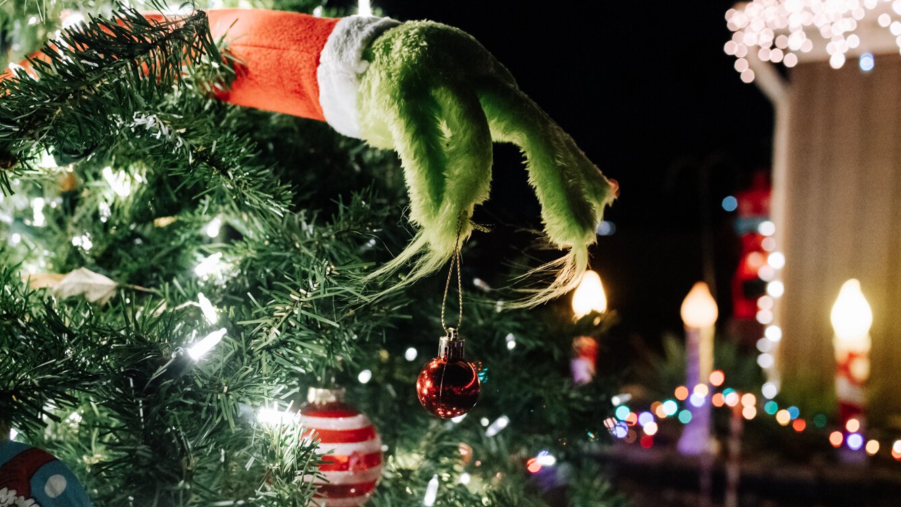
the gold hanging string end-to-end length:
2.1 inches
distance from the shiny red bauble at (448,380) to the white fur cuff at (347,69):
7.1 inches
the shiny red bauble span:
1.9 inches
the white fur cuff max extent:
2.5 inches
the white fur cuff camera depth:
19.2 inches
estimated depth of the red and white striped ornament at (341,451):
22.9 inches
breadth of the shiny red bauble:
1.4 inches
